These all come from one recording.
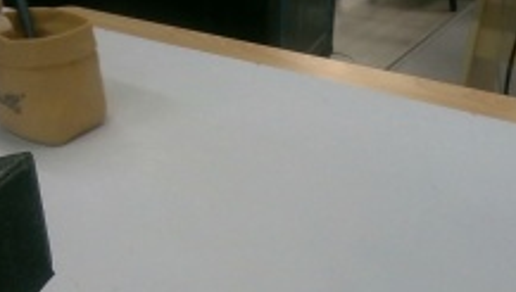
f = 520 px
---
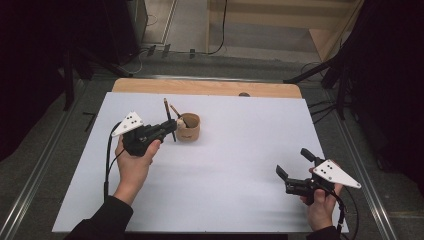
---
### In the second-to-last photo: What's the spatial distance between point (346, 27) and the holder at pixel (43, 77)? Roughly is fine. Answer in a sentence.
My estimate is 2.72 metres.

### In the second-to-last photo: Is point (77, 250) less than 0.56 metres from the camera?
yes

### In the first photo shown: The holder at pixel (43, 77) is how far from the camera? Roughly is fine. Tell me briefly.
About 0.34 metres from the camera.

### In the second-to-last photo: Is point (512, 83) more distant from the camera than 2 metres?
no

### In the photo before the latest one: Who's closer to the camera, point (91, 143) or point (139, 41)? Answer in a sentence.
It's point (91, 143).

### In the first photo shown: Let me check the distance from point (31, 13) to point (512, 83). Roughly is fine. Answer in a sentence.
The distance is about 1.69 metres.

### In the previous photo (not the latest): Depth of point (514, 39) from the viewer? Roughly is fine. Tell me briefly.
Depth: 1.39 metres.

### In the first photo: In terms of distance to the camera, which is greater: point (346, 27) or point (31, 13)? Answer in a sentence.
That would be point (346, 27).

